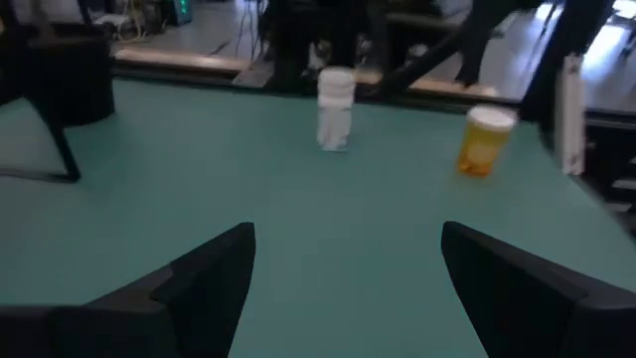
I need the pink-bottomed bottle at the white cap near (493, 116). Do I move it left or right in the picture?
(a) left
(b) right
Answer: b
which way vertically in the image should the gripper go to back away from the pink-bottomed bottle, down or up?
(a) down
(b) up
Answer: a
